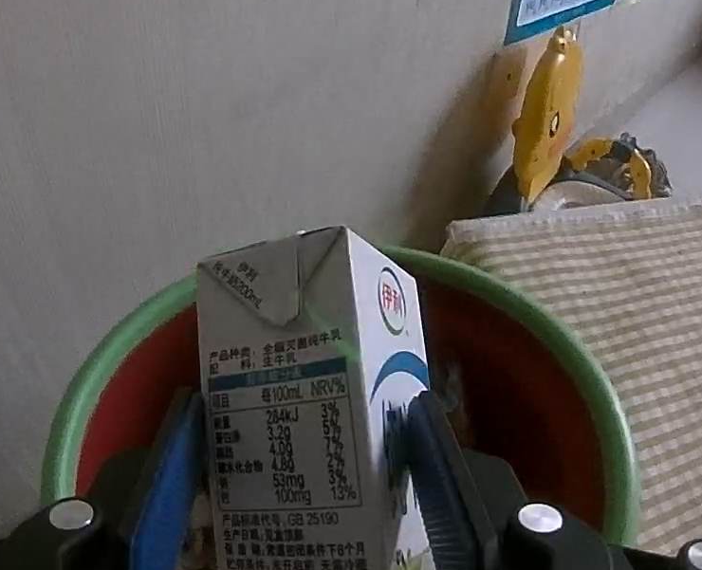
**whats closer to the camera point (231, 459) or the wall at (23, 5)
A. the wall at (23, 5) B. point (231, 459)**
B

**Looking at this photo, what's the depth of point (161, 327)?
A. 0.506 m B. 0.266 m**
B

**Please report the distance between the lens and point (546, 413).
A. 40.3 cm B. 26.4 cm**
B

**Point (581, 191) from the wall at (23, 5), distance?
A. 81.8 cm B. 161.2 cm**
A

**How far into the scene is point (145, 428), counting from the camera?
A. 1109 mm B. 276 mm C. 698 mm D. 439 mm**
B

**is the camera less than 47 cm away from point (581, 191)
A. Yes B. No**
B

